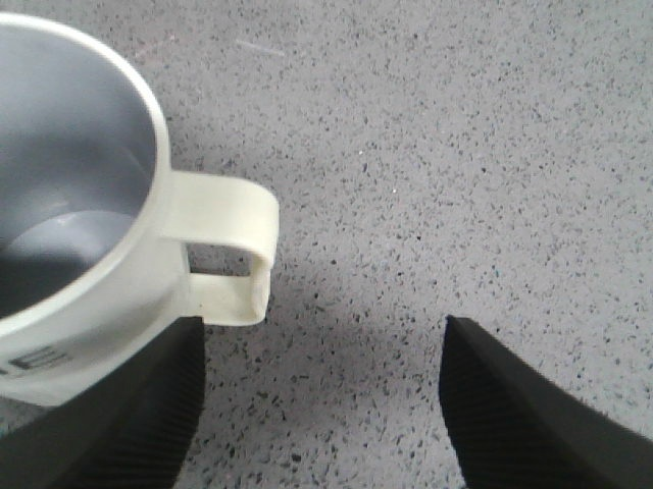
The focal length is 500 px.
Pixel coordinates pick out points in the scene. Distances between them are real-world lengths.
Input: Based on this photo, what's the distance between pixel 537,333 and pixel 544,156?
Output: approximately 3.7 inches
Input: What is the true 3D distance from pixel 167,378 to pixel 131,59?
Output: approximately 7.9 inches
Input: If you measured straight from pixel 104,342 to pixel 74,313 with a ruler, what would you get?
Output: approximately 1.0 inches
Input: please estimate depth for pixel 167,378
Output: approximately 3.5 inches
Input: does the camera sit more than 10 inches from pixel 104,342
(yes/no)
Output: no
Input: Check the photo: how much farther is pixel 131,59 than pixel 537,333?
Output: approximately 1.3 inches
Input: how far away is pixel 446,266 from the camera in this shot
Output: approximately 8.7 inches
